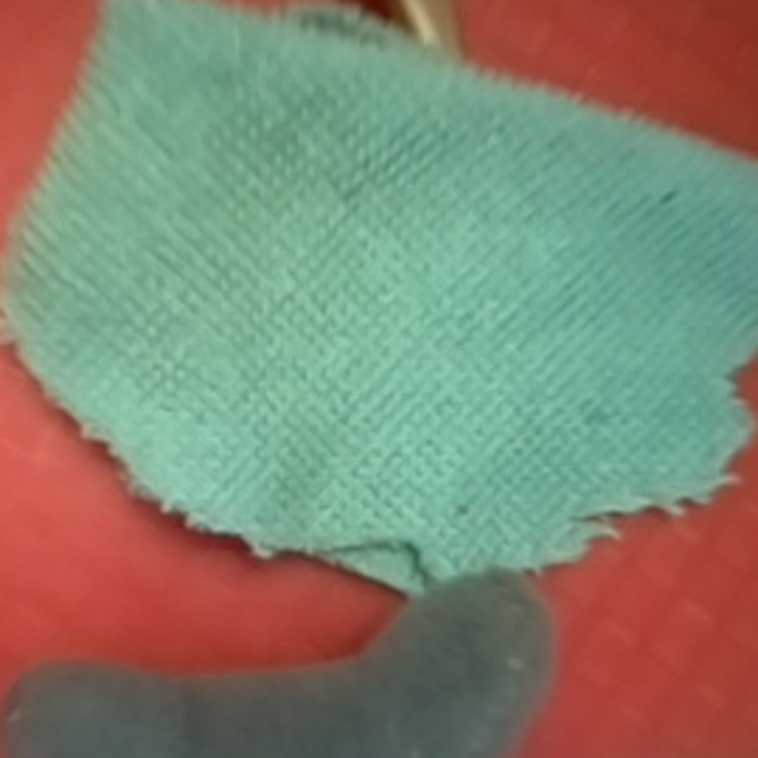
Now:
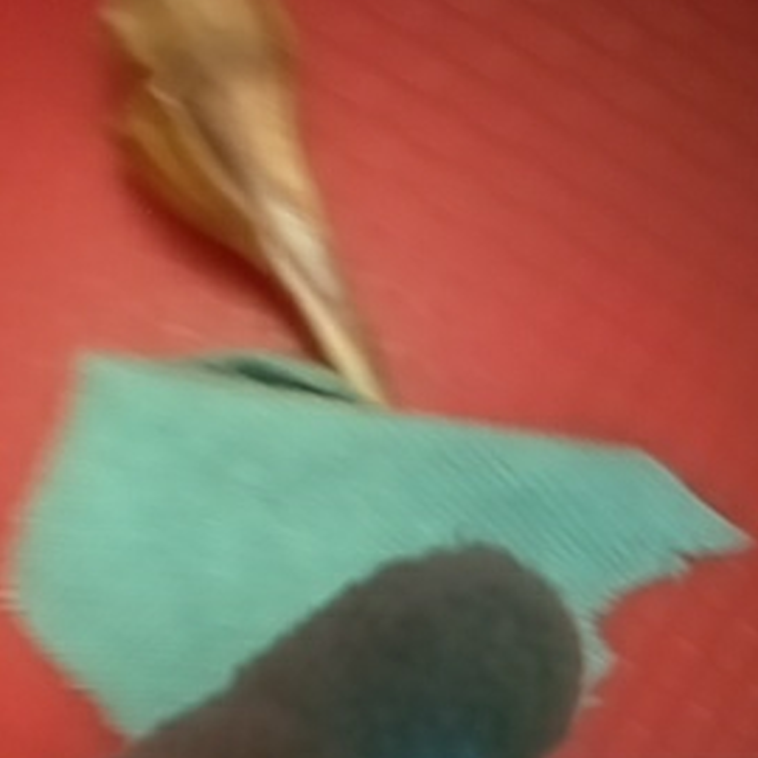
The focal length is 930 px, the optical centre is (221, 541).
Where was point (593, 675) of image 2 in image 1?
[728, 444]
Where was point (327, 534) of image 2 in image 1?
[418, 236]
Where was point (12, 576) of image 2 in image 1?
[7, 283]
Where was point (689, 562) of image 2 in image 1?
out of view
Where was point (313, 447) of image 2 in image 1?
[406, 119]
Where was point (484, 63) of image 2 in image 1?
out of view
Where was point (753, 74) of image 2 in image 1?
out of view
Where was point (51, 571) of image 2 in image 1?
[61, 270]
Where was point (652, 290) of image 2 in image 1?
out of view
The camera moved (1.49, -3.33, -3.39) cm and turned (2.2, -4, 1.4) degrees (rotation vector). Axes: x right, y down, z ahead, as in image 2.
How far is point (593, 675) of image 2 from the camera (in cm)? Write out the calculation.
Same point in image 1: (728, 444)
Lens distortion: too large to triangulate
Estimated depth ~ 15.5 cm
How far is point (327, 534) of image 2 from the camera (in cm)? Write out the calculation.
Same point in image 1: (418, 236)
Lens distortion: small
Corrected for the turn = (418, 236) rotated by (-2.2, 4, -1.4) degrees = (477, 265)
Shift in y = 265 - 534 = -269 px
Pixels from centre = 265 - 541 = -276 px
Depth = (focal length * move down - pixels from centre * move ahead) / shift = (930 * (-3.33) - (-276) * (-3.39)) / (-269) = (-3096.9 - 935.64) / (-269) = -4032.54 / (-269) = 15.0 cm
